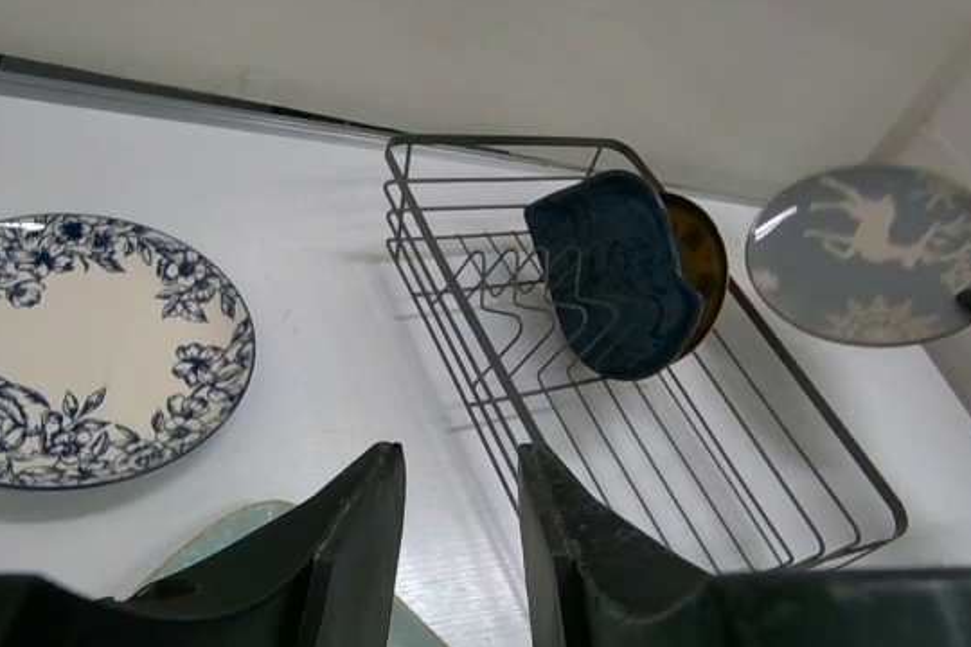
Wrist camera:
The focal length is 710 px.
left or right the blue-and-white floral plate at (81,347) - left
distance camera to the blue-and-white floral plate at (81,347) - 46.2 cm
